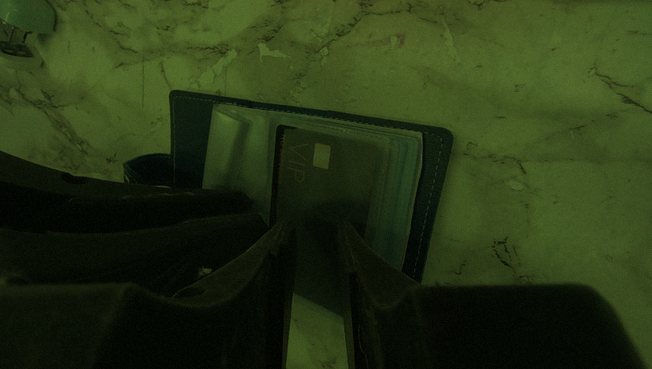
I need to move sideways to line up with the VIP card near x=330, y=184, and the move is 0.7 centimeters to the right.
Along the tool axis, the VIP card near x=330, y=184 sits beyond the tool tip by 2.4 centimeters.
